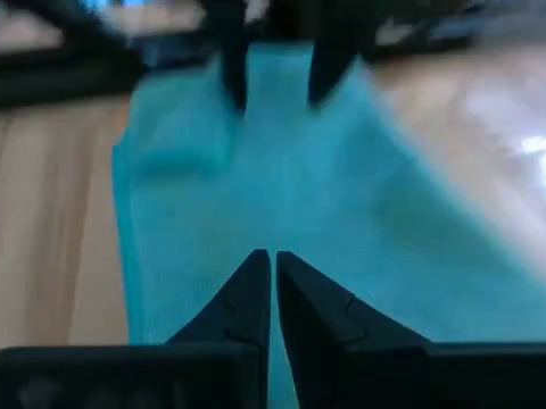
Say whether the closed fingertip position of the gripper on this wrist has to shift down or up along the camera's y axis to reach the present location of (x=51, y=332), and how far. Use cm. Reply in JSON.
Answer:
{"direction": "down", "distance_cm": 4.4}

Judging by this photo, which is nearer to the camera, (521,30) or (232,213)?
(232,213)

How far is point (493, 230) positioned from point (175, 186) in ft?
0.591

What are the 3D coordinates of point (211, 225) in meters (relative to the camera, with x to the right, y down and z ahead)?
(-0.034, 0.011, 0.201)

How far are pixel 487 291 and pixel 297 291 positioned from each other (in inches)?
5.55

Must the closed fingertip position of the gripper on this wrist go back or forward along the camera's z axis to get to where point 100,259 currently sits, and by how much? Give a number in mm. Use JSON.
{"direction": "forward", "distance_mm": 89}

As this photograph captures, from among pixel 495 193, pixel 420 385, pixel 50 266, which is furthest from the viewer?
pixel 495 193

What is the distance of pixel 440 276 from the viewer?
0.187 meters

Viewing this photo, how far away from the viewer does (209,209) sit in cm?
20.7

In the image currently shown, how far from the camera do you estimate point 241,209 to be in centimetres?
20.7

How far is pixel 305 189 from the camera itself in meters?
0.218

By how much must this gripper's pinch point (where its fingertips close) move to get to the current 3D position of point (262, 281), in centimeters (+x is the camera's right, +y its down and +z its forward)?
(-0.5, -0.1, -2.6)

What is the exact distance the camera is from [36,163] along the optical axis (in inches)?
9.86

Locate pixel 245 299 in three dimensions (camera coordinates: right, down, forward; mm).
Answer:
(-6, 19, 73)

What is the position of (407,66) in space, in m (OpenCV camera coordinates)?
(0.115, -0.119, 0.325)

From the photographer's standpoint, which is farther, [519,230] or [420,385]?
[519,230]

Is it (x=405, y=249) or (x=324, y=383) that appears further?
(x=405, y=249)

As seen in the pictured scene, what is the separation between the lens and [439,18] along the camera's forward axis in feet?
1.142

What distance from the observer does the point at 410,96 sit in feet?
0.973

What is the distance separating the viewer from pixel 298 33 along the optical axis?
0.306 meters

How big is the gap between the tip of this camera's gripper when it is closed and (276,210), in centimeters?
10.0

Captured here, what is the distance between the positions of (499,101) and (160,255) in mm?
272

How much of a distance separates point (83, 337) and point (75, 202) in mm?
93

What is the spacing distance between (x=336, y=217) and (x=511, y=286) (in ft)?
0.294

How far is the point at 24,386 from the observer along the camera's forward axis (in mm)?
33

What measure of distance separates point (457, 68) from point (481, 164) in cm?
11.8

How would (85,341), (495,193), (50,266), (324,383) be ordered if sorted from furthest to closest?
(495,193)
(50,266)
(85,341)
(324,383)
